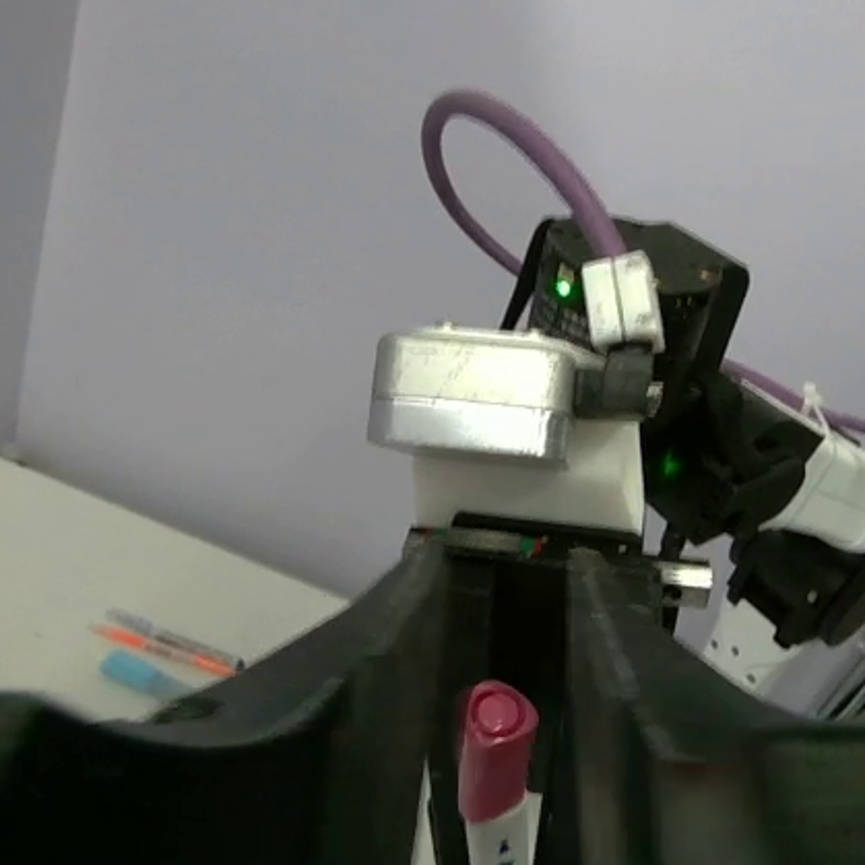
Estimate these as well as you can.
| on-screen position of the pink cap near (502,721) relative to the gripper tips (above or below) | below |
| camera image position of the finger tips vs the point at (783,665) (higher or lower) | higher |
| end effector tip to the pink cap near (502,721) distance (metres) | 0.028 |
